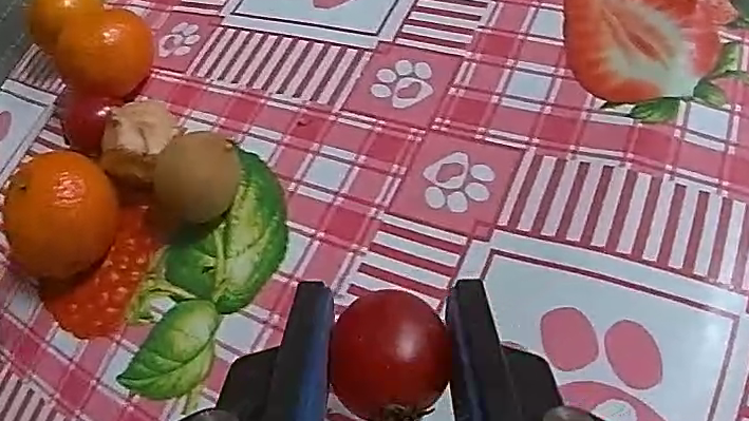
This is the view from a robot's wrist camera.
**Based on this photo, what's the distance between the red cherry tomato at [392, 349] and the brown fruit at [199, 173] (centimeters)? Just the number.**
9.3

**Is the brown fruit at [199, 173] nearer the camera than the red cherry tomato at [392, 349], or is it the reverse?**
red cherry tomato

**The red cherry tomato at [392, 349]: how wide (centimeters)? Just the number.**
2.2

